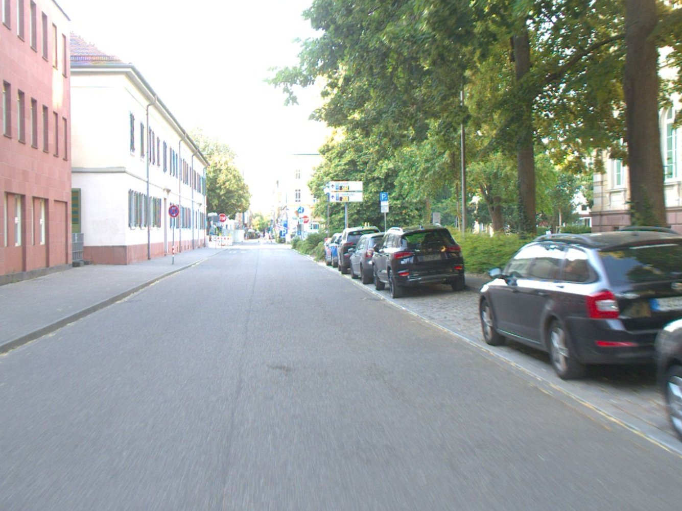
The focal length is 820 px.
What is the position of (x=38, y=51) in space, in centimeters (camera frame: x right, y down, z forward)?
(-995, -640, 2653)

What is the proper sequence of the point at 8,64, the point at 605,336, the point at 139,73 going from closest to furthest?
the point at 605,336 < the point at 8,64 < the point at 139,73

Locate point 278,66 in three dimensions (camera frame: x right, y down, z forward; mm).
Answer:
(-1399, -4060, 18462)

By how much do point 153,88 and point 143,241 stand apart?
24.2 ft

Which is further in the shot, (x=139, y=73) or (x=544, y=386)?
(x=139, y=73)

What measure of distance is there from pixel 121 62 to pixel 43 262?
11.7 metres

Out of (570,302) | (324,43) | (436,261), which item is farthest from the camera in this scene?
(436,261)

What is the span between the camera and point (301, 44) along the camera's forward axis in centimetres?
1863

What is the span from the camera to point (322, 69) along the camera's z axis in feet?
59.0

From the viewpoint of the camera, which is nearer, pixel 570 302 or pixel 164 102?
pixel 570 302

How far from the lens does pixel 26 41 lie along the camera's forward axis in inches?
985

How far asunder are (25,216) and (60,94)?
6.42m

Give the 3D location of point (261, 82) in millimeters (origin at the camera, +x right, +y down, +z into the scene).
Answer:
(-1756, -3647, 18097)

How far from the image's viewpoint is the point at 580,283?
8.53 meters

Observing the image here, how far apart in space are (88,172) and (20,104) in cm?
1092

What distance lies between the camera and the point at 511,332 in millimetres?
10640

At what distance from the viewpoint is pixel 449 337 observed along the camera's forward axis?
40.9ft

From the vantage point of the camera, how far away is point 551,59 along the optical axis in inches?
979

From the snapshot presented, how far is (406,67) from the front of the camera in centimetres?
2152

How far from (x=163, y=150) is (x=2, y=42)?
26972 millimetres

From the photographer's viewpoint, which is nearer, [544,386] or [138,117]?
[544,386]

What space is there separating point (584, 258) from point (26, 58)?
21299 mm

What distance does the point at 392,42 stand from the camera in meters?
12.8
